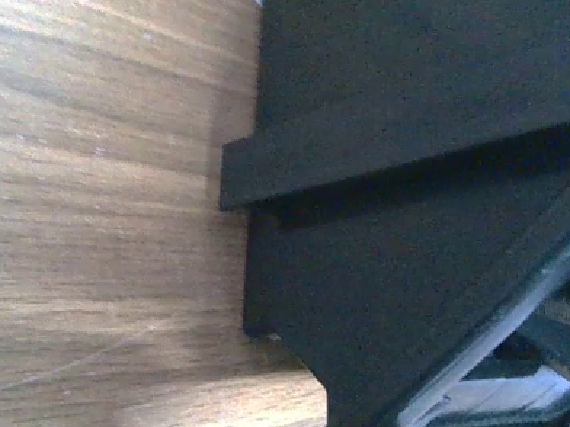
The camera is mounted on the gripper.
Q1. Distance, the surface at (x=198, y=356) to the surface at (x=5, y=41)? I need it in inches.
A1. Approximately 2.5 inches.

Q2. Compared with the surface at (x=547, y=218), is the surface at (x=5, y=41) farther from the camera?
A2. Yes.

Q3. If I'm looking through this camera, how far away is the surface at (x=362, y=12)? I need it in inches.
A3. Approximately 4.4 inches.

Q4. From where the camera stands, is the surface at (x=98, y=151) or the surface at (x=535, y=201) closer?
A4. The surface at (x=535, y=201).

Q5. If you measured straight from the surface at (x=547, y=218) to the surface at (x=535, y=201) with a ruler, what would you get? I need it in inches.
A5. Approximately 0.2 inches.

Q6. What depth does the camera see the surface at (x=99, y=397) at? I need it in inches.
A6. Approximately 3.8 inches.

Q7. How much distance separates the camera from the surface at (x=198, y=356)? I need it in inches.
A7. Approximately 4.4 inches.

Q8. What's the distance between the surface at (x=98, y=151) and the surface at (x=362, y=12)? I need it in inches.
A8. Approximately 2.2 inches.

